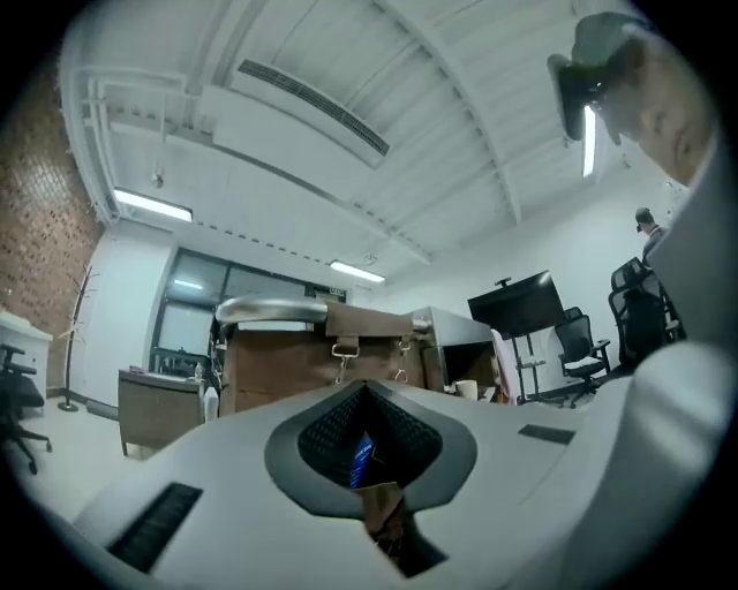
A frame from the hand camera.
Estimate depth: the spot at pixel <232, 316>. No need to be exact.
Around 14 cm.

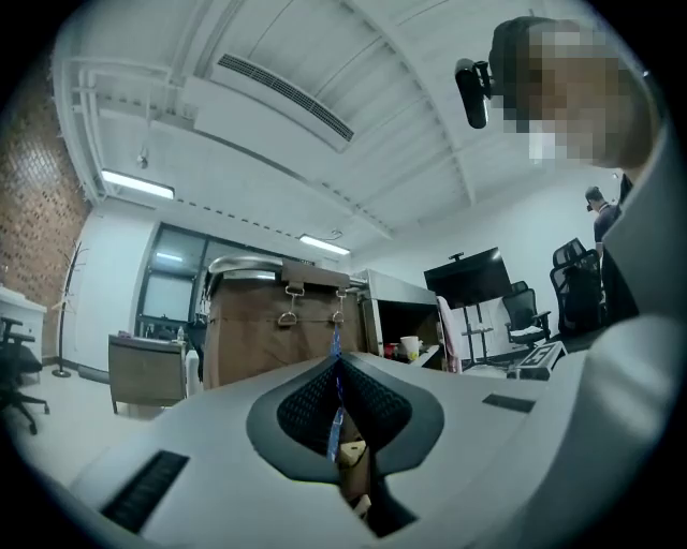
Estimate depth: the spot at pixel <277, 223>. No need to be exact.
Around 283 cm.

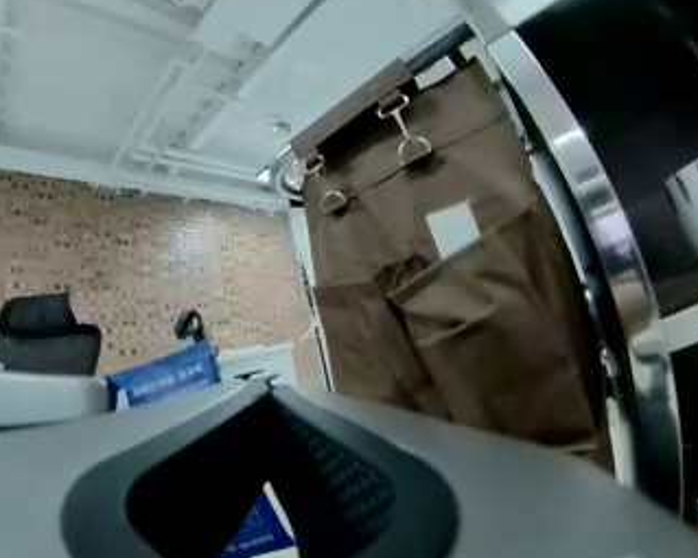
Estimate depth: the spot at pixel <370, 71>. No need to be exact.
Around 251 cm.

